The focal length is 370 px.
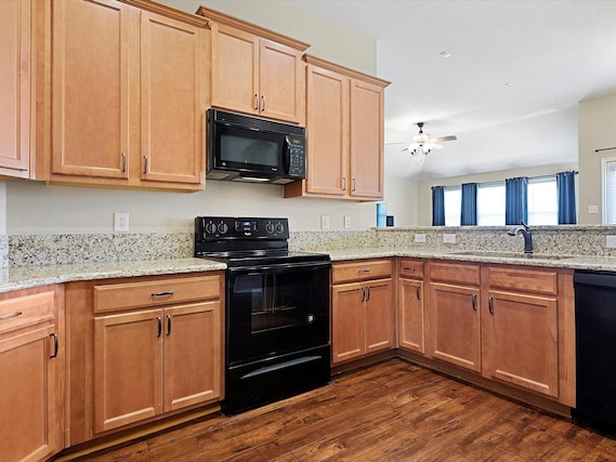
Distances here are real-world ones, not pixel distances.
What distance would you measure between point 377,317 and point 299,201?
117 cm

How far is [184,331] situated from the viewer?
2.08 m

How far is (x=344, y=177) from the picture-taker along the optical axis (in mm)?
3174

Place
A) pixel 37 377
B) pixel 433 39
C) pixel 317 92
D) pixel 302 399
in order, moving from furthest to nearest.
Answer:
pixel 433 39, pixel 317 92, pixel 302 399, pixel 37 377

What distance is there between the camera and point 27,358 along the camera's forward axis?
5.27 ft

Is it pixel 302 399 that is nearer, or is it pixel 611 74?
pixel 302 399

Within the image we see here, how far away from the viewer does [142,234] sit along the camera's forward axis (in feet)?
8.14

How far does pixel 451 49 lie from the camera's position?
12.5ft

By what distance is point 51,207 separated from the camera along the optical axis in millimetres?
2228

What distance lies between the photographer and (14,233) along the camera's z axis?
2.12 meters

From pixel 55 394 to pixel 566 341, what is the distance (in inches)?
106

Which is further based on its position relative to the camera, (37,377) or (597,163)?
(597,163)

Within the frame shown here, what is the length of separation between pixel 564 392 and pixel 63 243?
3064 millimetres

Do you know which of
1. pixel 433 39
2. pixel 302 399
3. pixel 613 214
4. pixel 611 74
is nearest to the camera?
pixel 302 399

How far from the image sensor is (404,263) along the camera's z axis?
3.07 m

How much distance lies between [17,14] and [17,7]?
1.4 inches

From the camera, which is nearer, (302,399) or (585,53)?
(302,399)

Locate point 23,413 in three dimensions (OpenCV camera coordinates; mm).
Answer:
(-1198, 771, 1585)

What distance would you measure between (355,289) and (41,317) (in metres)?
1.95

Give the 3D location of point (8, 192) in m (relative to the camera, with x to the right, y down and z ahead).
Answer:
(-1.69, -0.22, 2.12)

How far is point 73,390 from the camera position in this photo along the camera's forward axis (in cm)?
180

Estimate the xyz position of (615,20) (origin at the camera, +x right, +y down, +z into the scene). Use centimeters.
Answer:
(275, -188, 329)

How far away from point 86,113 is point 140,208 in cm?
66
